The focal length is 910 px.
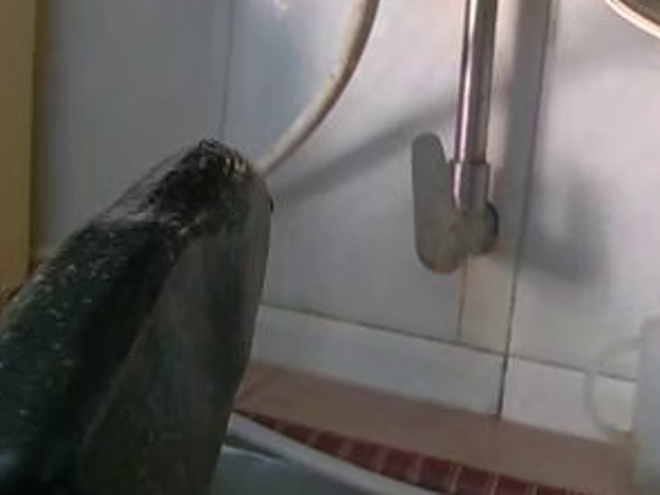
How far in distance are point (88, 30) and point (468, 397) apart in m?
0.329

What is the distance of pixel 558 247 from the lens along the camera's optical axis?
0.488 m

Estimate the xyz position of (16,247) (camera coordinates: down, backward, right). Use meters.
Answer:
(-0.002, -0.594, -0.191)

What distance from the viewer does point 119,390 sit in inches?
2.60

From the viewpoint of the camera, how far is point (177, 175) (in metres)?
0.088

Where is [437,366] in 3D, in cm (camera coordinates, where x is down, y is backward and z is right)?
(6.8, -53.2, 6.3)

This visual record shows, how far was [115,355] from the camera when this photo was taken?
6.6 centimetres

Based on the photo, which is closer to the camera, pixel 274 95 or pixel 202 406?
pixel 202 406

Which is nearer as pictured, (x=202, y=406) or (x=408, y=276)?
(x=202, y=406)

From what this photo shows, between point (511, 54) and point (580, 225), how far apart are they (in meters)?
0.101

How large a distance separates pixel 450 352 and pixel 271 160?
151 millimetres

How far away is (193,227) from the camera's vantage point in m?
0.080

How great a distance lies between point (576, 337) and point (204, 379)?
438 millimetres

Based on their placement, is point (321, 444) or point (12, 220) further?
point (12, 220)

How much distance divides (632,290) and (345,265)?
6.62 inches

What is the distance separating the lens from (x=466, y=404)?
0.528 meters

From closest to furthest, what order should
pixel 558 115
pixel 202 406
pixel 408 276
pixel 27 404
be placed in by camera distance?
pixel 27 404 → pixel 202 406 → pixel 558 115 → pixel 408 276

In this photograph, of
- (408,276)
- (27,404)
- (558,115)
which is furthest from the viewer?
(408,276)

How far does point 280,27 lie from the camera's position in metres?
0.534

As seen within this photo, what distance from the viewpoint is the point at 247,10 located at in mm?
541

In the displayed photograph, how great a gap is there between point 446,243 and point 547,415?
0.137 m

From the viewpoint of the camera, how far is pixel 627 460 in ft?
1.554

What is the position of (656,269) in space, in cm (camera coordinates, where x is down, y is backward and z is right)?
(1.3, -46.8, 17.5)
